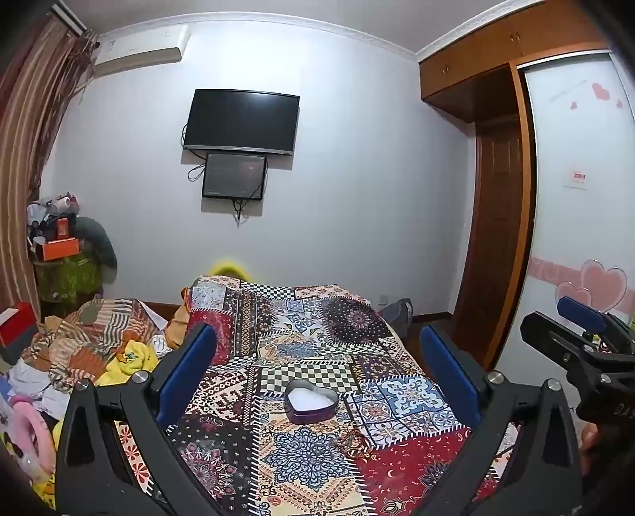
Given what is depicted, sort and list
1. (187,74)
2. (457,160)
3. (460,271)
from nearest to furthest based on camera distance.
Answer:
(187,74)
(457,160)
(460,271)

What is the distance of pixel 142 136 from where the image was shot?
1222 millimetres

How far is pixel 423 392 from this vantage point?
445 millimetres

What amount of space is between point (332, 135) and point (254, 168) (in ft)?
1.99

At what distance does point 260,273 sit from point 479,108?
7.541 feet

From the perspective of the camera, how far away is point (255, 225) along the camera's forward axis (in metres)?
1.59

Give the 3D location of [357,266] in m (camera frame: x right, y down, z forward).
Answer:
(0.302, 0.082, 1.857)

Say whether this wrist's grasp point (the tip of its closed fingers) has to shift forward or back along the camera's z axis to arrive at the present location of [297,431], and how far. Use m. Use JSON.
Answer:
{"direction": "forward", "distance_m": 0.193}

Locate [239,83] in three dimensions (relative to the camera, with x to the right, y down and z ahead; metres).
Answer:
(-0.550, -1.205, 1.335)

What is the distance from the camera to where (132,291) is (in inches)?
55.65

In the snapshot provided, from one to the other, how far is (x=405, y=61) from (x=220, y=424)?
259.1cm

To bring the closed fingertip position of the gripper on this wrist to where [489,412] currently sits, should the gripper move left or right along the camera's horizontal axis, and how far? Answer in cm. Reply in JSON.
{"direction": "right", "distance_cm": 5.2}

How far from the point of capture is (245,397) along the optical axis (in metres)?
0.41

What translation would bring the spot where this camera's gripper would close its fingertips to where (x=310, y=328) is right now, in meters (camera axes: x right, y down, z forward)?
(-0.029, 0.227, 0.719)

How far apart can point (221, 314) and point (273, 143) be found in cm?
114.0

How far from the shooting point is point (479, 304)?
181.4 cm

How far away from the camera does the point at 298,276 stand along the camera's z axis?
1.75 m

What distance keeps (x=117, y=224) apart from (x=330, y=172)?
1590 mm

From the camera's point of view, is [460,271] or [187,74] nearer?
[187,74]

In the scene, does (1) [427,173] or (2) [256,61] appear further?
(1) [427,173]

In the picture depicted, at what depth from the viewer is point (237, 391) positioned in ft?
1.36

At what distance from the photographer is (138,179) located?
1.28 metres

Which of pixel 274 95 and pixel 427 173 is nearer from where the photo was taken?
pixel 274 95

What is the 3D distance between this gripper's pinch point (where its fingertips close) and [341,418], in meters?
0.36

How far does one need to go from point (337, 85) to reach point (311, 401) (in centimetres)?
191.8

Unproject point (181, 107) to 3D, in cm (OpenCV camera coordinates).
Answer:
(-94.5, -102.5, 126.4)

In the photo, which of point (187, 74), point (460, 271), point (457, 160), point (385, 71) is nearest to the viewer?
point (187, 74)
